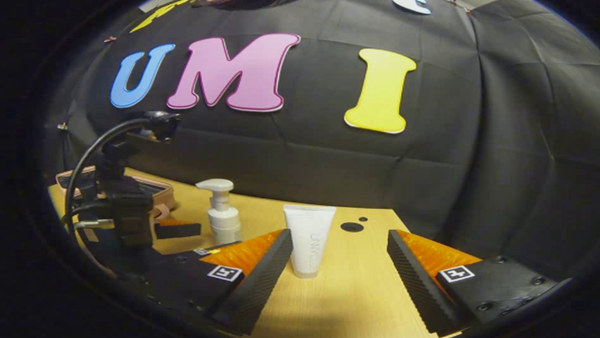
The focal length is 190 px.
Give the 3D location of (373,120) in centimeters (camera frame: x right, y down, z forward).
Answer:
(18.4, -14.2, 45.4)

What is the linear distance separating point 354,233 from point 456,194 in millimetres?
440

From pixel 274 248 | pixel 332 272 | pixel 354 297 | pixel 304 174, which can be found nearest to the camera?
pixel 274 248

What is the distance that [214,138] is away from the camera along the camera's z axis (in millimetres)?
516

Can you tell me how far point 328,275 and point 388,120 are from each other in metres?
0.436

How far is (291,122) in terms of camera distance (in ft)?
1.572

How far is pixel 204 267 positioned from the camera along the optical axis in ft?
0.246

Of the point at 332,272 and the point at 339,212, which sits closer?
the point at 332,272

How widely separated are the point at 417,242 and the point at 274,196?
48.7 centimetres

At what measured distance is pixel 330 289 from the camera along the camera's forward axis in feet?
0.762

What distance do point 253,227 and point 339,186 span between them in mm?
269

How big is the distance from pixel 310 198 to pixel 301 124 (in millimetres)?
239

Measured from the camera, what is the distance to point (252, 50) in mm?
418

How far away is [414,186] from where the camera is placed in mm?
504

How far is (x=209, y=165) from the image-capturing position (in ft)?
1.824

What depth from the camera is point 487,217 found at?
0.364 meters

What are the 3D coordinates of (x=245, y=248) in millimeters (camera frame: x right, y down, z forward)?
(-39, 59, 113)

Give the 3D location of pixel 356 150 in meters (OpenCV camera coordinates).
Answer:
(0.148, -0.055, 0.486)

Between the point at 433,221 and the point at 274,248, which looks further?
the point at 433,221

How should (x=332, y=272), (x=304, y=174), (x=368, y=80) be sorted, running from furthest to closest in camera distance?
(x=304, y=174)
(x=368, y=80)
(x=332, y=272)

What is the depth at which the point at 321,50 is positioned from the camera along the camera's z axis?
40.8 centimetres

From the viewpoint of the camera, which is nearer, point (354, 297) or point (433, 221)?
point (354, 297)

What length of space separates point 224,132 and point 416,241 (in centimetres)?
53.0
